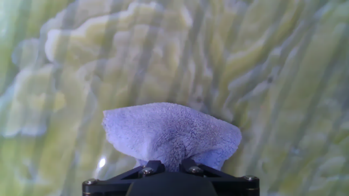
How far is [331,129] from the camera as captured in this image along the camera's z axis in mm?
296

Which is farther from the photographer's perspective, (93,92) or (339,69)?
(339,69)

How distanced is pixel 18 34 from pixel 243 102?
239 mm

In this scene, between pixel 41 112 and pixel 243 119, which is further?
pixel 243 119

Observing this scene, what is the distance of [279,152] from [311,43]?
0.130 metres

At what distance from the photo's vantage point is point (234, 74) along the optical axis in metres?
0.268

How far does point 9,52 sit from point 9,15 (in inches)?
1.37

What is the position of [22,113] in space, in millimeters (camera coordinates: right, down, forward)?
(-158, 18, 253)

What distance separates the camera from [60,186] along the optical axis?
276 millimetres

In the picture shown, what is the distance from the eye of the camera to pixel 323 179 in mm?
312

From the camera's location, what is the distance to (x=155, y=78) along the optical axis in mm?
260

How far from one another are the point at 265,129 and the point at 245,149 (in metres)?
0.033

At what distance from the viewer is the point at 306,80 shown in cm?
27.8

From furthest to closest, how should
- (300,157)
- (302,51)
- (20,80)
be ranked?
(300,157)
(302,51)
(20,80)

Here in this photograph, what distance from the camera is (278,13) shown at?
0.845ft

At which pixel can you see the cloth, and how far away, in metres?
(172, 135), 0.189 metres

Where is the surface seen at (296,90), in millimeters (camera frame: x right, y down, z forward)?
(136, -6, 280)

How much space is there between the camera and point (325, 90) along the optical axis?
0.929 ft
